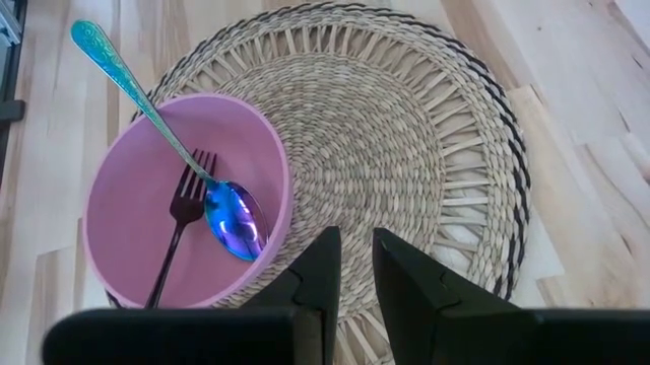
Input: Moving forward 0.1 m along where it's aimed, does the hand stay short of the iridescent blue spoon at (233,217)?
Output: Yes
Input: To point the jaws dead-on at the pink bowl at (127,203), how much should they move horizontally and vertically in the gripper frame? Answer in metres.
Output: In the gripper's own frame, pointing the fingers straight at the pink bowl at (127,203) calls for a shift of 0.165 m left and 0.046 m down.
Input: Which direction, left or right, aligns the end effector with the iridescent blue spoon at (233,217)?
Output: I'm going with left.
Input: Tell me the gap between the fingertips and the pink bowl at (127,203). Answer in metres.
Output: 0.217 m.
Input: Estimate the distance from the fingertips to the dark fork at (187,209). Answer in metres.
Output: 0.185 m away.
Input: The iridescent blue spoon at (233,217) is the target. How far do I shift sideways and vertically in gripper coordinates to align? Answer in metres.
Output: Move the gripper 0.081 m left and 0.054 m down.
